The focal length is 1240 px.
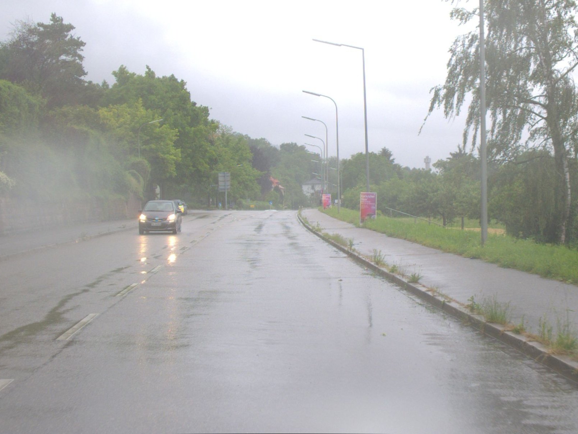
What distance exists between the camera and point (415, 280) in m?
21.3

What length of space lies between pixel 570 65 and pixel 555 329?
123 feet

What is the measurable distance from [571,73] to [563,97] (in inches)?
123

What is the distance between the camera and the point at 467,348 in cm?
1253

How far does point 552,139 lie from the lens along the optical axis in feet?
165

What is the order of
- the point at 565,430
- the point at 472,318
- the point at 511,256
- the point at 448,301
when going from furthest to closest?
the point at 511,256 → the point at 448,301 → the point at 472,318 → the point at 565,430

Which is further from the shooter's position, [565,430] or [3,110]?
[3,110]

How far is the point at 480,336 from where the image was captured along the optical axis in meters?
15.2

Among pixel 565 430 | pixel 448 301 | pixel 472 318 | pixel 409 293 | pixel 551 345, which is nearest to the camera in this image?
pixel 565 430

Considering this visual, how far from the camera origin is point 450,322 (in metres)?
15.3

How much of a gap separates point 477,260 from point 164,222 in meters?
31.1

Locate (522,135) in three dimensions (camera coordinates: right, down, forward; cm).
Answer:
(953, -332, 5075)

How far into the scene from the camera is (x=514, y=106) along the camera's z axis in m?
47.7

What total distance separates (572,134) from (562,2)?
6547mm

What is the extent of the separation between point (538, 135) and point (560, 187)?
320 centimetres

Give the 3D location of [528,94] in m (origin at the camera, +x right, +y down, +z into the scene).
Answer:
(9.23, -4.70, 47.86)

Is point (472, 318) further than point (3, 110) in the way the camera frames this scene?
No

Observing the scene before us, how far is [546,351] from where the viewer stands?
1170 cm

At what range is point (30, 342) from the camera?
12.9 metres

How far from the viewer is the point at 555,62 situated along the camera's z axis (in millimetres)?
48057

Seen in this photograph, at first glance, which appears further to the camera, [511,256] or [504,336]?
[511,256]

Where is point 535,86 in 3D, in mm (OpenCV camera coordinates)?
(9495, -4993, 47825)

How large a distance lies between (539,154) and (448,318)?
1313 inches
